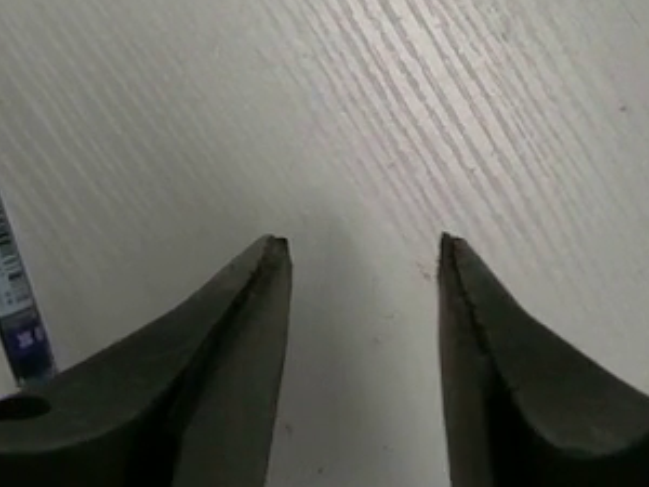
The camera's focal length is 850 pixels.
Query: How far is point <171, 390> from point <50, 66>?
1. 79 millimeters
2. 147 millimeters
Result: 2. 147 millimeters
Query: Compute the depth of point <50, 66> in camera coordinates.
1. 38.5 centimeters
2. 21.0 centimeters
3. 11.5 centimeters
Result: 2. 21.0 centimeters
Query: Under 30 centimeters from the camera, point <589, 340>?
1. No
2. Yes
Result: 2. Yes
